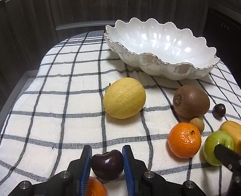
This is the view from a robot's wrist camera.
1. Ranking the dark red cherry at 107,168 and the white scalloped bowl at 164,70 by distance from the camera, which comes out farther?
The white scalloped bowl lies farther out.
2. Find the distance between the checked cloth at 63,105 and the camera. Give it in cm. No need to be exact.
Its depth is about 22 cm.
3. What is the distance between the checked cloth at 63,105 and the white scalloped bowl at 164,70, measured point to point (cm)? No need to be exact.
18 cm or so.
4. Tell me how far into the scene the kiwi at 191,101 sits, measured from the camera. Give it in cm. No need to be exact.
It's 18 cm away.
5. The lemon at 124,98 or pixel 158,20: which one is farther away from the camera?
Pixel 158,20 lies farther out.
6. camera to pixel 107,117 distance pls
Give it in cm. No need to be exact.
21 cm, roughly.
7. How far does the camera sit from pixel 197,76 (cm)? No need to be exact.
Looks like 24 cm.
